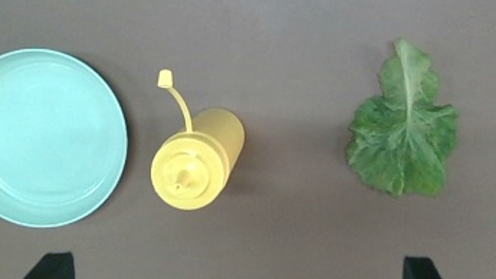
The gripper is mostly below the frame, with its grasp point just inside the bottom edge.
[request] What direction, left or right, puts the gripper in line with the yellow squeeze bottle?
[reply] left
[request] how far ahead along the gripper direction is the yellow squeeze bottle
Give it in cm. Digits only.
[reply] 28.1
